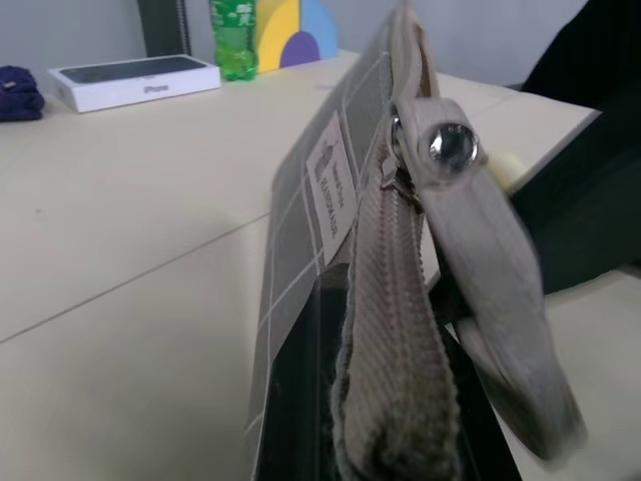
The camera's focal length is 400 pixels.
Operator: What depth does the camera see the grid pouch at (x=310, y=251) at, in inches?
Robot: 5.5 in.
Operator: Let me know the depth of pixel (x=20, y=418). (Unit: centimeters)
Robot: 15.1 cm.
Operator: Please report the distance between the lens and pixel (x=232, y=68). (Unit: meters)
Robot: 0.550 m.
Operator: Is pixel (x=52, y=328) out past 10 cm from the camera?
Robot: Yes.
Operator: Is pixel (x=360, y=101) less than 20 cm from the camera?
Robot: Yes.
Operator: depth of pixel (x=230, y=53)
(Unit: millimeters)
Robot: 538 mm.
